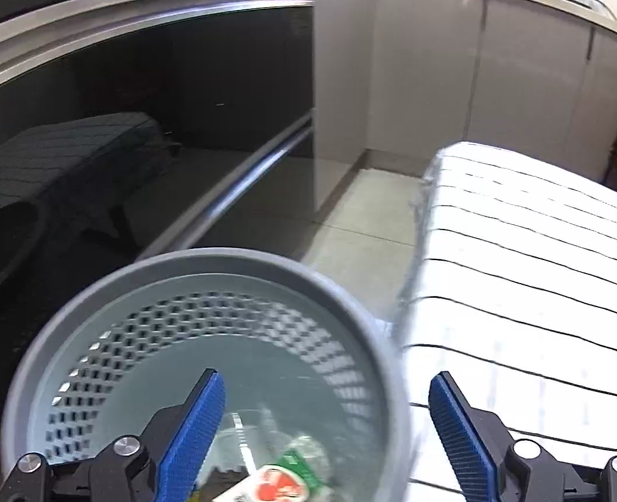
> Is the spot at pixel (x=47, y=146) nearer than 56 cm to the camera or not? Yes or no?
Yes.
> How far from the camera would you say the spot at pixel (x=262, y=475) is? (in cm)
30.1 cm.
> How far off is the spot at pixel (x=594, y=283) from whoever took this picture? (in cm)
27.0 cm.
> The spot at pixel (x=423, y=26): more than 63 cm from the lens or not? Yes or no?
Yes.
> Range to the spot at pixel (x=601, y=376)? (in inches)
7.6 in.
